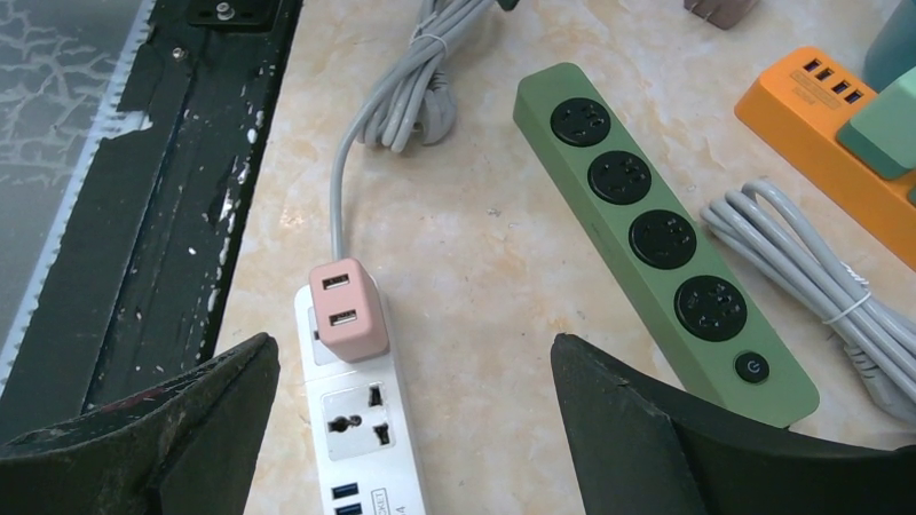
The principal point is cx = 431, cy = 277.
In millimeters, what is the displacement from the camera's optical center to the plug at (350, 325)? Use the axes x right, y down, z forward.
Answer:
(-36, 21, 222)
